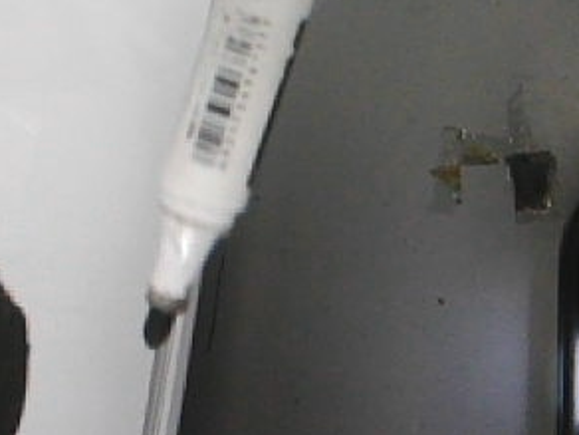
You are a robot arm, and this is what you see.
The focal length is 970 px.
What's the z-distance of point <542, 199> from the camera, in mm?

Around 1066 mm.

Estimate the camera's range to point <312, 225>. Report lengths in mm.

About 1115 mm from the camera.

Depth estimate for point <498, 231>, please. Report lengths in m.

1.071 m or so.

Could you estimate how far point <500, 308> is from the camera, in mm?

1060 mm or so.

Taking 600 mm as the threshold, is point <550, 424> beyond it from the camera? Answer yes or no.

Yes

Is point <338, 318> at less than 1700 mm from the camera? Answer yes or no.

Yes

